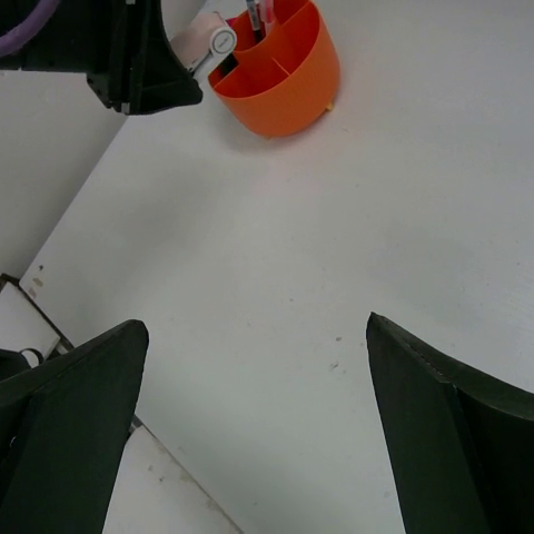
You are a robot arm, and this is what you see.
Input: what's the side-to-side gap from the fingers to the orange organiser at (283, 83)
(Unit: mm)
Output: right 20 millimeters
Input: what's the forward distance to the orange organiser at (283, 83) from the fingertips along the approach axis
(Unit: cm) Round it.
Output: about 37 centimeters
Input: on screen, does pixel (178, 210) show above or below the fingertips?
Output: above
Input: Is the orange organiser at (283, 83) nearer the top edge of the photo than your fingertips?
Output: yes
